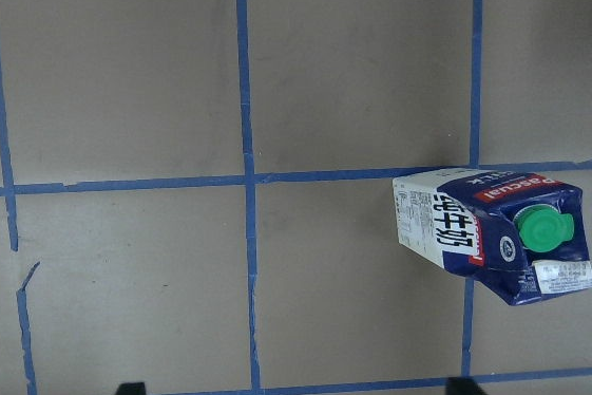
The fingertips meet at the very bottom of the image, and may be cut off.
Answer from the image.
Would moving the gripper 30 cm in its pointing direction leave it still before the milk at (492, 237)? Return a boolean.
False
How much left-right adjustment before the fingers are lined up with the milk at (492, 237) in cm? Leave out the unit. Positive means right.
16.0
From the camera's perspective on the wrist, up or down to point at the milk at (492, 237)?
up
